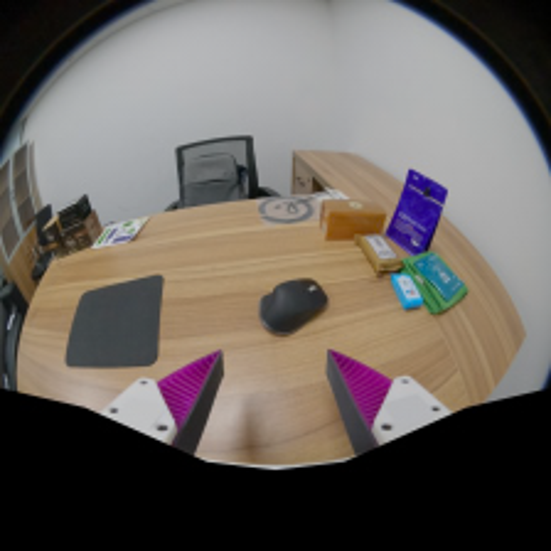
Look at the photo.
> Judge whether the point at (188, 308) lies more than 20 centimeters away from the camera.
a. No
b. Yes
b. Yes
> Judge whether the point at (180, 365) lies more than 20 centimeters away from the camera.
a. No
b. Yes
b. Yes
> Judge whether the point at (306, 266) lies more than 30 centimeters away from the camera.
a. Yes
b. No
a. Yes
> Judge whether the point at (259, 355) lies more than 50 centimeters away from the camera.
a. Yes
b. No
b. No
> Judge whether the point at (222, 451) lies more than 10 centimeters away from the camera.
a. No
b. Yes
b. Yes
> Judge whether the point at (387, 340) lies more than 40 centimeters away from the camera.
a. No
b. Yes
a. No
